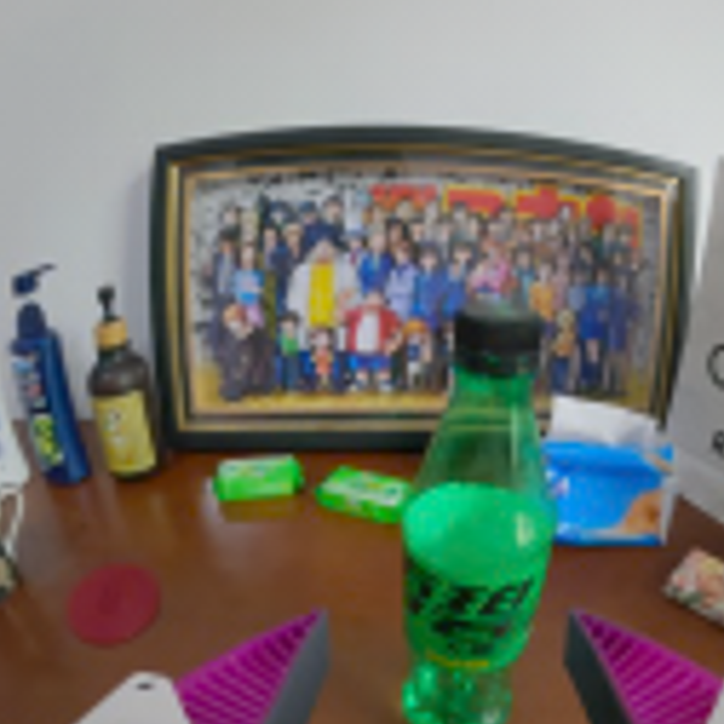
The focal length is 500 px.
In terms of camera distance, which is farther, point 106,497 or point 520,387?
point 106,497

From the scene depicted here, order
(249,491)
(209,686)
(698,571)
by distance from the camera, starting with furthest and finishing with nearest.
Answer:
(249,491), (698,571), (209,686)

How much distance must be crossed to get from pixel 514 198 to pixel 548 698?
0.47 metres

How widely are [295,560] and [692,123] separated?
0.70 m

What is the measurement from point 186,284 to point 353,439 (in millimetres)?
256

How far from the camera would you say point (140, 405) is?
491 millimetres

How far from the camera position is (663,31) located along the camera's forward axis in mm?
468

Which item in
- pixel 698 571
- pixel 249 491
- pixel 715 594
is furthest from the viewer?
pixel 249 491

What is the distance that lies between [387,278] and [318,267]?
0.243 ft

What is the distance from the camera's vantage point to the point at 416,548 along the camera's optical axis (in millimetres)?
180

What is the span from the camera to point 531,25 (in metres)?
0.49

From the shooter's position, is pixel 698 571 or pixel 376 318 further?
pixel 376 318

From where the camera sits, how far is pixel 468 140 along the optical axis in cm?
47.6

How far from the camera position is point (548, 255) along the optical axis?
0.52 m

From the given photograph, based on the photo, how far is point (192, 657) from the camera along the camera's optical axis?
297 millimetres

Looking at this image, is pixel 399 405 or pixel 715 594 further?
pixel 399 405

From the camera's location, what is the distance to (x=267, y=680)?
105 millimetres

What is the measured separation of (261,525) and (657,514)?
1.186ft

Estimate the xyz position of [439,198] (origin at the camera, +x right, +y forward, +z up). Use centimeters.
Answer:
(7.7, 51.5, 17.7)

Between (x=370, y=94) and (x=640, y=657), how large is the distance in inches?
23.06

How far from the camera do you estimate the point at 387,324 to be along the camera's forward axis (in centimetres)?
53.5

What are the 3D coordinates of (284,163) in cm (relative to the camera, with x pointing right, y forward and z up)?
(-9.0, 51.3, 21.5)

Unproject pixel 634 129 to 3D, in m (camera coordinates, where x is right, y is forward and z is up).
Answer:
(0.327, 0.522, 0.312)
